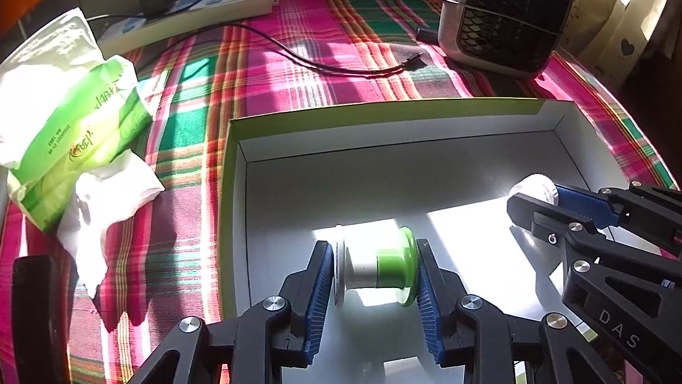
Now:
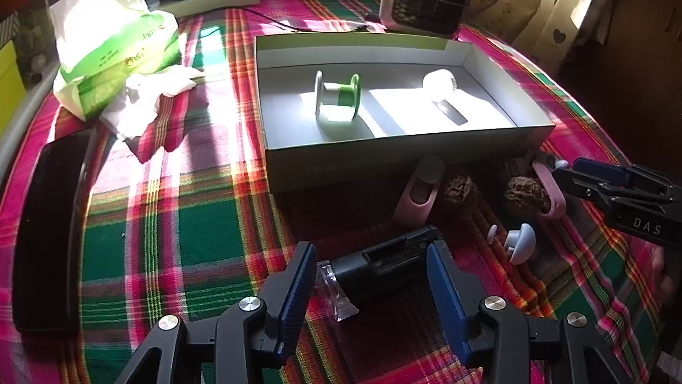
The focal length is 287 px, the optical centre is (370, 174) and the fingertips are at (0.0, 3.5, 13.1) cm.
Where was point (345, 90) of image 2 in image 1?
[388, 266]
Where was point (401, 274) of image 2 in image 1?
out of view
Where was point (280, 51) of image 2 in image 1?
[283, 137]
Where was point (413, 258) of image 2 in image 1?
out of view
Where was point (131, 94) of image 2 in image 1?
[82, 208]
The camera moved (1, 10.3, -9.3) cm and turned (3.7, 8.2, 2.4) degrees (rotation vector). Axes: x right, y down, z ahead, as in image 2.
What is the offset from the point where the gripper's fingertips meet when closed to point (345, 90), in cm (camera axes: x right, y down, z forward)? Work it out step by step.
Same point in image 1: (388, 266)
Lens distortion: small
Corrected for the turn = (388, 266) rotated by (-3.7, -8.2, -2.4) degrees = (351, 287)
Shift in y = 287 - 90 = 197 px
Pixels from centre = 287 - 174 = 113 px
Depth = (focal length * move down - pixels from centre * move ahead) / shift = (287 * 10.3 - 113 * (-9.3)) / 197 = (2956.1 - (-1050.9)) / 197 = 4007 / 197 = 20.3 cm
Right of the camera ~ -1.9 cm
Down from the camera ~ -6.2 cm
Offset = (right, down, depth) - fingertips = (-1.9, -6.2, 20.3) - (0.0, 3.5, 13.1) = (-1.9, -9.7, 7.2) cm
Is that point where the fingertips would close? no
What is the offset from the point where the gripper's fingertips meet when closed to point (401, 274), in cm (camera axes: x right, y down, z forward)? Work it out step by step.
Same point in image 1: out of view, so can't triangulate
Depth by eye ~ 12.9 cm
Right of the camera ~ 1.4 cm
Down from the camera ~ 4.7 cm
Offset = (right, down, depth) - fingertips = (1.4, 4.7, 12.9) - (0.0, 3.5, 13.1) = (1.4, 1.2, -0.2) cm
Is that point where the fingertips would close? maybe
